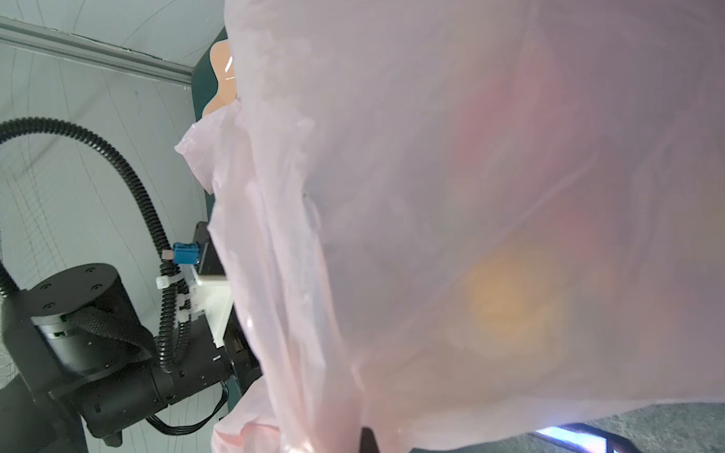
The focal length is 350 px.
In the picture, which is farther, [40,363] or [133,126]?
[133,126]

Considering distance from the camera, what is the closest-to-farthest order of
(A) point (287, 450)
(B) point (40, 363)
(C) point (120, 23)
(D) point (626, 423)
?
(A) point (287, 450) → (B) point (40, 363) → (D) point (626, 423) → (C) point (120, 23)

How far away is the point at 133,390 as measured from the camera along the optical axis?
26.0 centimetres

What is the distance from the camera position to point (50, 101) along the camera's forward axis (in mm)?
639

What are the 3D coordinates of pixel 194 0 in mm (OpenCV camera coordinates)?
(-309, -385, 657)

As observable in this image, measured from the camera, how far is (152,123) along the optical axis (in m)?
0.75

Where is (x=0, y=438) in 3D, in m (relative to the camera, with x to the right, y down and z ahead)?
(-0.240, 0.131, 0.218)

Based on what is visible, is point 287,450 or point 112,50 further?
point 112,50

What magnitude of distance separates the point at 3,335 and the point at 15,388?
0.06 metres

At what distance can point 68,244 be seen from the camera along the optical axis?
0.61 metres

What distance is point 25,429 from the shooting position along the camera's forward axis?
22.4cm

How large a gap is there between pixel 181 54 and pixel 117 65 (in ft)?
0.42

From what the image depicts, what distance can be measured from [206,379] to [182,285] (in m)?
0.08

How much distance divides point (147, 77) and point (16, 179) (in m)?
0.31

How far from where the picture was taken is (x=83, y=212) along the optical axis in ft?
2.08

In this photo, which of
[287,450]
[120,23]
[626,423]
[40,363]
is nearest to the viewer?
[287,450]

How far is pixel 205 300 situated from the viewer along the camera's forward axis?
28.6 centimetres

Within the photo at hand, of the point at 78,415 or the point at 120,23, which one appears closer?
the point at 78,415

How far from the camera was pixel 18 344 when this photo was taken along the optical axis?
210 mm

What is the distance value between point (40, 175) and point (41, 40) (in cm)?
23.2

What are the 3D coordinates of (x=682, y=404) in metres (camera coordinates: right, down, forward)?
(0.211, 0.111, 0.235)

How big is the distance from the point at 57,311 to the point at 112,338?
36 millimetres

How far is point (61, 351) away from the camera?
0.711 feet
